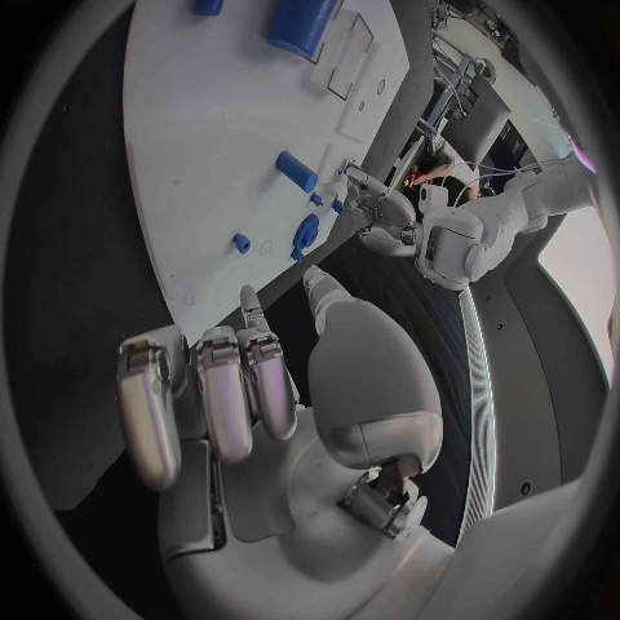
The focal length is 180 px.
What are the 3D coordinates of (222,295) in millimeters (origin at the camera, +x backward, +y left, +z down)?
(-216, 111, -16)

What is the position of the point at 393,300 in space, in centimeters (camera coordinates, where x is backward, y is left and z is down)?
(-111.0, -60.5, -5.5)

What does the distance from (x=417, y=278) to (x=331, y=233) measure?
4.698 ft

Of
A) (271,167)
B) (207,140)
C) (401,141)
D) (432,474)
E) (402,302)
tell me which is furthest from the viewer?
(402,302)

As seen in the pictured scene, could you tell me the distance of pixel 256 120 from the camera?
0.092 metres

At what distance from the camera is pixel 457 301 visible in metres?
1.813

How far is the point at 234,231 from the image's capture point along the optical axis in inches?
5.82

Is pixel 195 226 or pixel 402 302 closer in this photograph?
pixel 195 226

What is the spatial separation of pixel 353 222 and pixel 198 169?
620 millimetres

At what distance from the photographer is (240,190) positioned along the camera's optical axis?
123 millimetres

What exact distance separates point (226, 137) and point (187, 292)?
0.413ft

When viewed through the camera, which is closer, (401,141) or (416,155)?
(401,141)

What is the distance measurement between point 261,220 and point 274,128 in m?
0.079

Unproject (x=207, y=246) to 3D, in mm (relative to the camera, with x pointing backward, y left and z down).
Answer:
(-129, 83, -44)

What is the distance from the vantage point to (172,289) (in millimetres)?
120

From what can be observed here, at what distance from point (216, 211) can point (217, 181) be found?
21 millimetres

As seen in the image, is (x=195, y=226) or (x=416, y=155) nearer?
(x=195, y=226)

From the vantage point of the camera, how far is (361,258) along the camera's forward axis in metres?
1.200

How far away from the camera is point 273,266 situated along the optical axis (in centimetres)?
29.3

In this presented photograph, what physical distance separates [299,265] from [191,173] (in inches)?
13.45

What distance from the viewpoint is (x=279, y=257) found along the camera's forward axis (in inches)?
11.50

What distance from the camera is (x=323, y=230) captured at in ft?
1.281

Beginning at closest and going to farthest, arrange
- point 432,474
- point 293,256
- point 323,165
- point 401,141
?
point 323,165 → point 293,256 → point 401,141 → point 432,474
